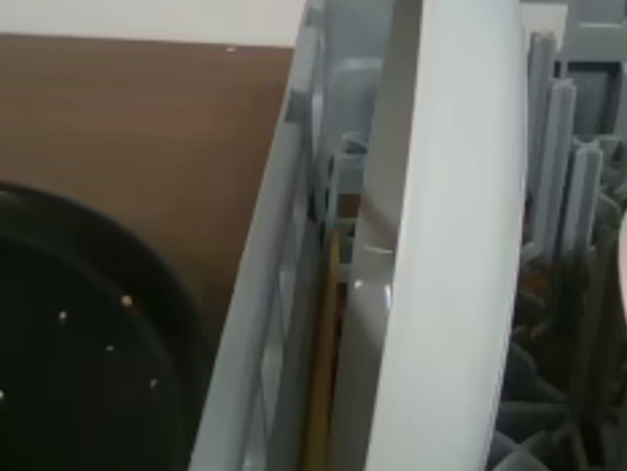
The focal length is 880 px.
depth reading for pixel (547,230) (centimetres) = 40.6
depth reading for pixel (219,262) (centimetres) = 42.6
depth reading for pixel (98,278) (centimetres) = 40.4
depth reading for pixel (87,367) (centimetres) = 36.1
